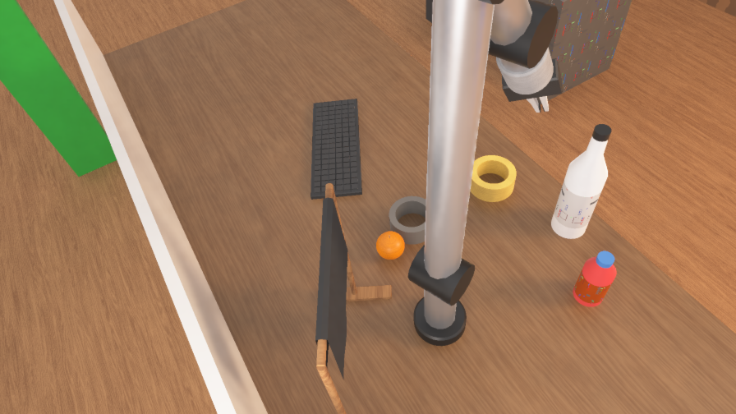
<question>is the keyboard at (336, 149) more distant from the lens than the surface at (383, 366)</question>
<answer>Yes.</answer>
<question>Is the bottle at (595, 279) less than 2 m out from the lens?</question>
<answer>Yes.</answer>
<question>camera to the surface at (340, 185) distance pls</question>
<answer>1.30 m.</answer>
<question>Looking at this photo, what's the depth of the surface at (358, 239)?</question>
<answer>1.21 m.</answer>
